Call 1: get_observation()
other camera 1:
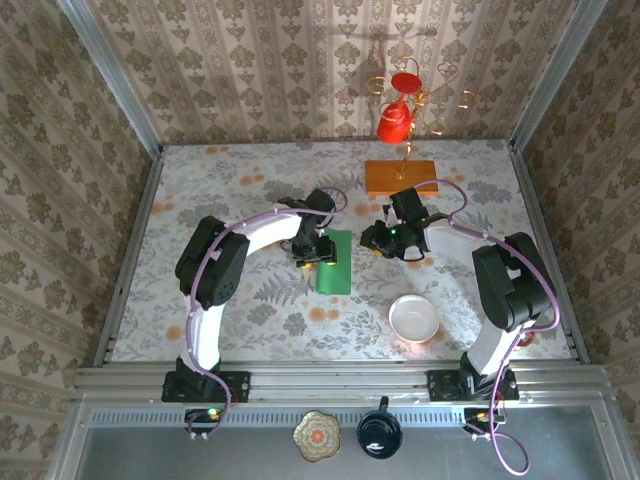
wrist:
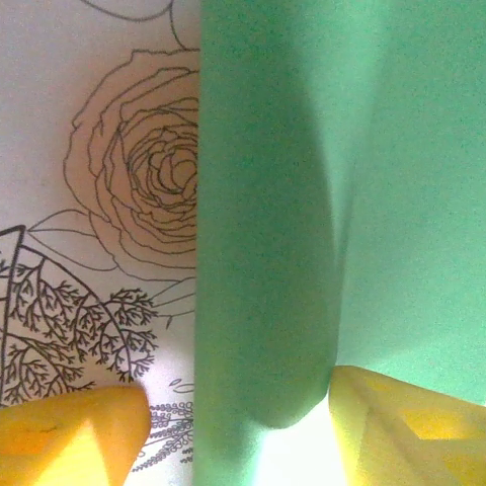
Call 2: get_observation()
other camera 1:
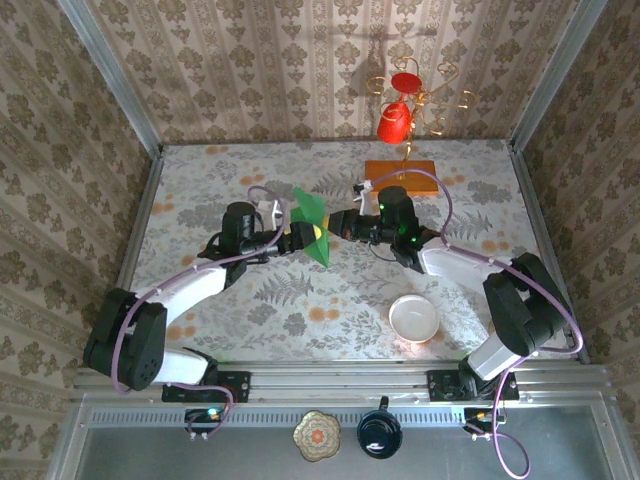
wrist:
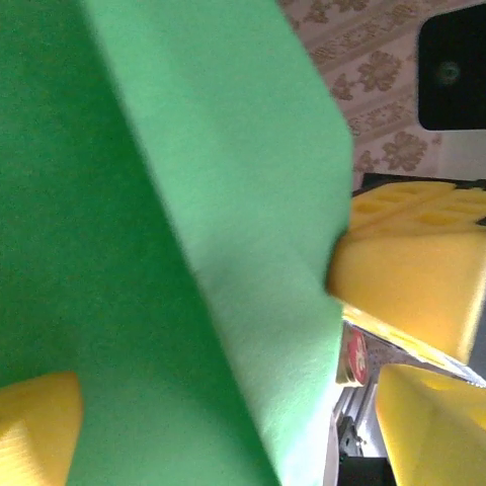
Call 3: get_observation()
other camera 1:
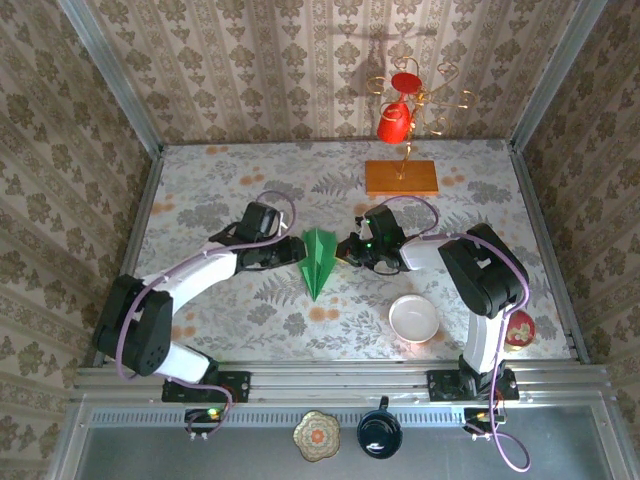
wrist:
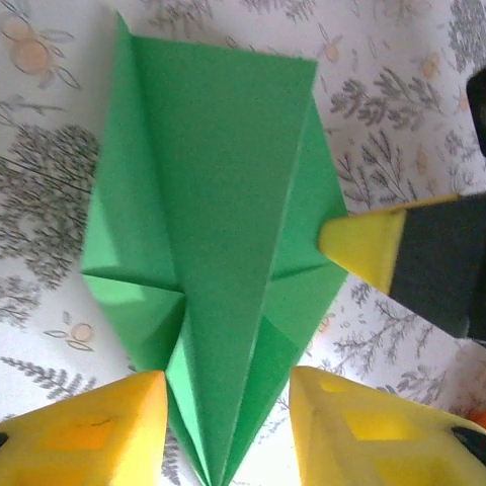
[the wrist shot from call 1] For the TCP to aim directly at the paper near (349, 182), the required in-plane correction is 0.9 inches to the right and 1.9 inches up.
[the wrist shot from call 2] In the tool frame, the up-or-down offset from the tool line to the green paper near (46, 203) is 1.7 inches up.
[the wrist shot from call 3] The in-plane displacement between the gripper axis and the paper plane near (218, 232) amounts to 0.1 inches to the left and 0.5 inches up.
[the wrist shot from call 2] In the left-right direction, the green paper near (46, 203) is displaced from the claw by 1.6 inches to the left.
